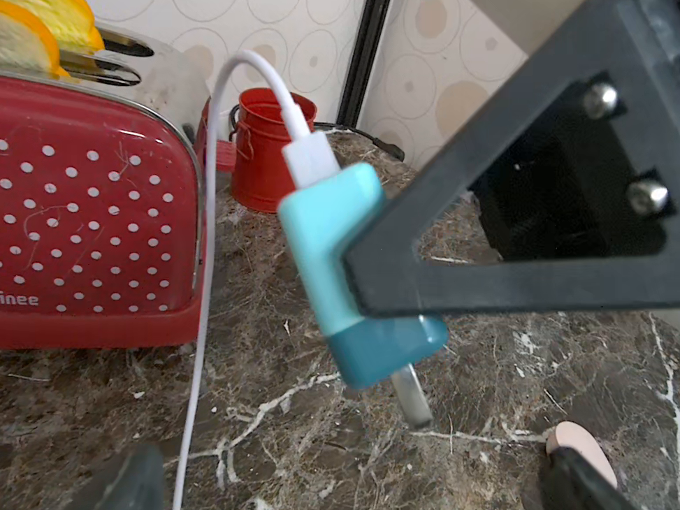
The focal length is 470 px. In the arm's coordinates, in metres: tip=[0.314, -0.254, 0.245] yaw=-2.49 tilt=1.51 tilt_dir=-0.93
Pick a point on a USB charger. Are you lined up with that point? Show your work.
USB charger: at (330, 235)
Where the gripper would land, going straight down: below the picture
Error right in the picture ≈ -0.011 m
Error up in the picture ≈ 0.032 m
Picture right, in the arm's axes = (cos(yaw), sin(yaw)) = (cos(-2.49), sin(-2.49)) = (-0.795, -0.606)
Picture up, in the arm's axes = (-sin(yaw), cos(yaw)) = (0.606, -0.795)
Move = error right * picture right + error up * picture up = -0.011 * (-0.795, -0.606) + 0.032 * (0.606, -0.795) = (0.028, -0.019) m
Target = tip + move = (0.314, -0.254) + (0.028, -0.019) = (0.342, -0.273) m
Length of the move = sqrt(0.028^2 + (-0.019)^2) = 0.034 m
Lined up (within 0.02 m)? 0.034 >= 0.02, so no
